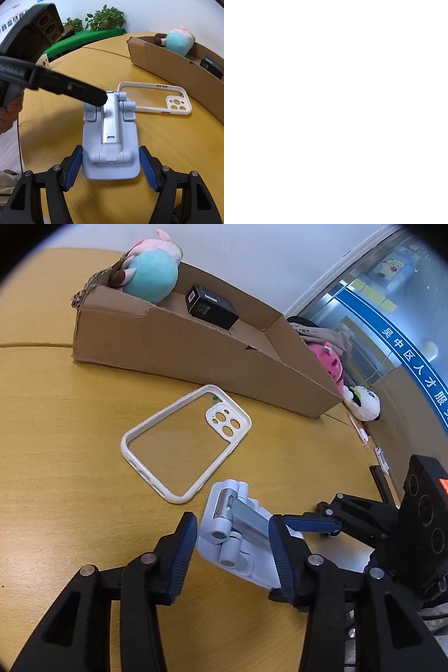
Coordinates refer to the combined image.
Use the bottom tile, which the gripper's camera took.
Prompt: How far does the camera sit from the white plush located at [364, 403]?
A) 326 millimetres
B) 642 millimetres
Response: B)

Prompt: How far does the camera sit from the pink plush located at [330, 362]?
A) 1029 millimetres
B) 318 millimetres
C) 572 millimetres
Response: C)

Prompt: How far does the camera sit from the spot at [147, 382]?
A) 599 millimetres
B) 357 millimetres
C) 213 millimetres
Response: C)

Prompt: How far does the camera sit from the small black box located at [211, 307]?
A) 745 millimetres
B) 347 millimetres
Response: B)

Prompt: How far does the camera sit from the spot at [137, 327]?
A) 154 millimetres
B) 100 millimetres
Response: A)

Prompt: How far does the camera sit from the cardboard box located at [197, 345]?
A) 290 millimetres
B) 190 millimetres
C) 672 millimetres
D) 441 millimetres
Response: B)

